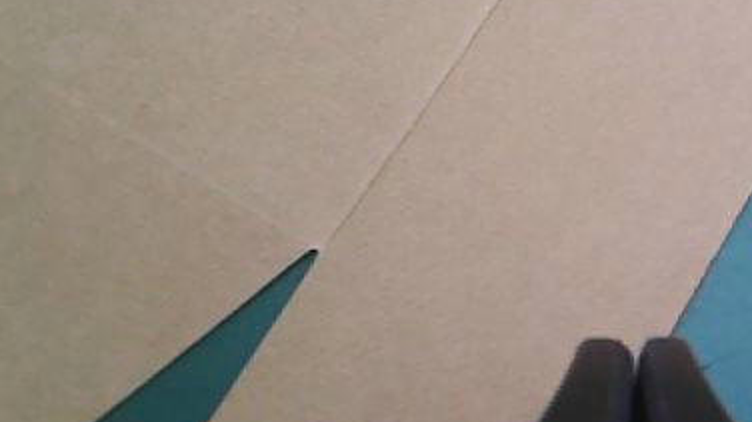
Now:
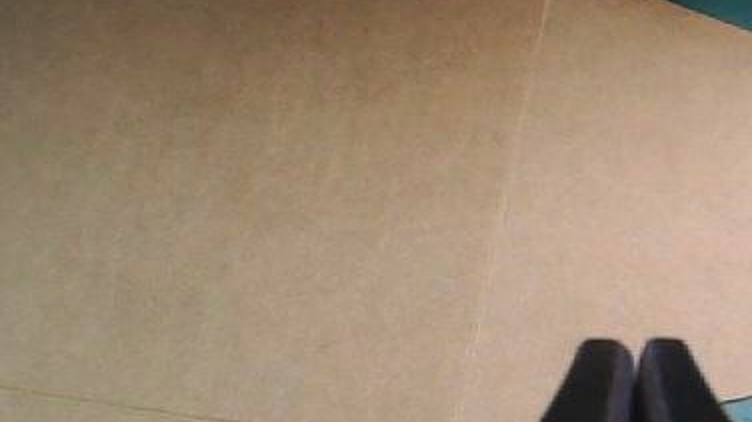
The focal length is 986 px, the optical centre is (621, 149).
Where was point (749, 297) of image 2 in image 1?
[692, 213]
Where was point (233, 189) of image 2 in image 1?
[134, 22]
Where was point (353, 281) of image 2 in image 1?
[263, 143]
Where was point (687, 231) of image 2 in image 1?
[635, 134]
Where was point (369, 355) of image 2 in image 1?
[274, 226]
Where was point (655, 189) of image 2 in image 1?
[606, 84]
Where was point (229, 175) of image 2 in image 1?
[130, 6]
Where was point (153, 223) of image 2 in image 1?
[39, 49]
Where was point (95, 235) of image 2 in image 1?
out of view
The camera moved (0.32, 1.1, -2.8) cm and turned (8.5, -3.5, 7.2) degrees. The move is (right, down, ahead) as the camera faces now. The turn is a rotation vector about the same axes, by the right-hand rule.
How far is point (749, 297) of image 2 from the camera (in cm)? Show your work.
In image 1: (692, 213)
Lens distortion: small
Without the rotation = (692, 213) rotated by (-8.5, 3.5, -7.2) degrees = (772, 349)
Disparity in y = 349 - 297 = 52 px
Pixels from centre = 349 - 149 = 200 px
Depth = (focal length · move down - pixels from centre · move ahead) / disparity = (986 · 1.1 - 200 · (-2.8)) / 52 = (1084.6 - (-560)) / 52 = 1644.6 / 52 = 31.6 cm
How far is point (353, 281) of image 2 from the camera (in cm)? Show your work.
In image 1: (263, 143)
Lens distortion: small
Without the rotation = (263, 143) rotated by (-8.5, 3.5, -7.2) degrees = (337, 330)
Disparity in y = 330 - 281 = 49 px
Pixels from centre = 330 - 149 = 181 px
Depth = (focal length · move down - pixels from centre · move ahead) / disparity = (986 · 1.1 - 181 · (-2.8)) / 49 = (1084.6 - (-506.8)) / 49 = 1591.4 / 49 = 32.5 cm
